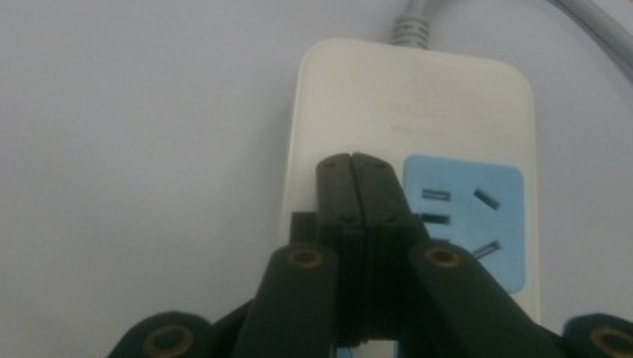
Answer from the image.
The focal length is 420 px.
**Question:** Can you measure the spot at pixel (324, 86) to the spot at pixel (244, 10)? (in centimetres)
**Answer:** 5.7 cm

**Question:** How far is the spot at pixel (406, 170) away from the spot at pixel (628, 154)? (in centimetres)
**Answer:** 10.2 cm

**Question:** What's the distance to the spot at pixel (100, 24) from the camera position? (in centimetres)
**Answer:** 14.6 cm

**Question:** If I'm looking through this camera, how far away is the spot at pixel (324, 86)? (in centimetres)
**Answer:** 12.0 cm

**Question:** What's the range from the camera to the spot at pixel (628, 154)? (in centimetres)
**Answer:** 15.9 cm

